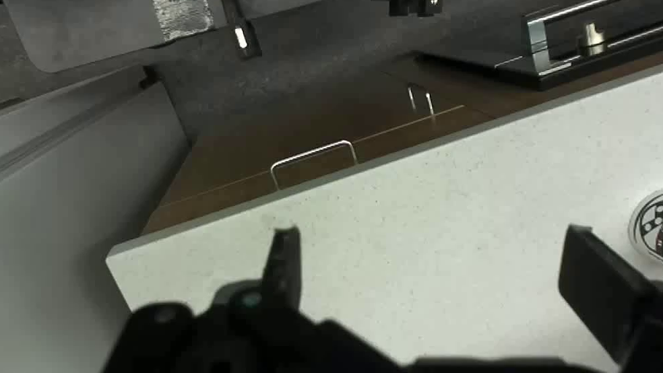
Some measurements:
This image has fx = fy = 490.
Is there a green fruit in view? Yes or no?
no
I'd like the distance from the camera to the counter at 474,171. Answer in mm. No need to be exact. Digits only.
512
